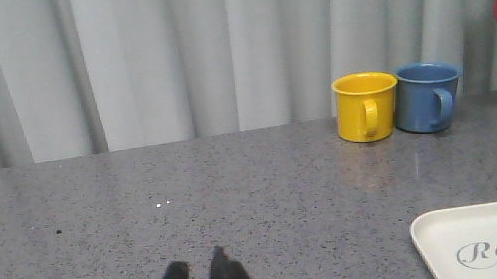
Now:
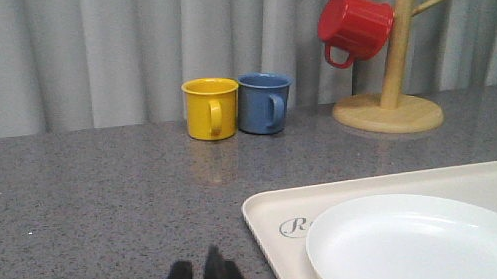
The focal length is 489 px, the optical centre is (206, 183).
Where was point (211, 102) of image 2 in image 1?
[366, 102]
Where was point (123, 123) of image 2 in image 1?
[268, 124]
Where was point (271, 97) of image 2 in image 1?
[436, 92]
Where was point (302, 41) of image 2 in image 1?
[470, 19]
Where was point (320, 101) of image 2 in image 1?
[494, 87]
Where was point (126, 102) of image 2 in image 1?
[271, 103]
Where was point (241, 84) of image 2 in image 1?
[400, 79]
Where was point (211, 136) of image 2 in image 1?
[365, 138]
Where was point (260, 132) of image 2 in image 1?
[422, 130]
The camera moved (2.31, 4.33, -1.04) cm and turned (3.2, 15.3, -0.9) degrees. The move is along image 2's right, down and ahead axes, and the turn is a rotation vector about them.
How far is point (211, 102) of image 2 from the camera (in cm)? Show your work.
In image 1: (366, 102)
Lens distortion: small
With the camera's turn undone = (366, 102) rotated by (-3.2, -15.3, 0.9) degrees = (230, 135)
Disparity in y = 135 - 102 = 33 px
Pixels from centre = 135 - 183 = -48 px
Depth = (focal length · move down - pixels from centre · move ahead) / disparity = (489 · 4.33 - (-48) · (-1.04)) / 33 = (2117.37 - 49.92) / 33 = 2067.45 / 33 = 62.6 cm
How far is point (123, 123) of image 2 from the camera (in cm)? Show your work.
In image 1: (268, 124)
Lens distortion: small
With the camera's turn undone = (268, 124) rotated by (-3.2, -15.3, 0.9) degrees = (137, 152)
Disparity in y = 152 - 123 = 29 px
Pixels from centre = 152 - 183 = -31 px
Depth = (focal length · move down - pixels from centre · move ahead) / disparity = (489 · 4.33 - (-31) · (-1.04)) / 29 = (2117.37 - 32.24) / 29 = 2085.13 / 29 = 71.9 cm
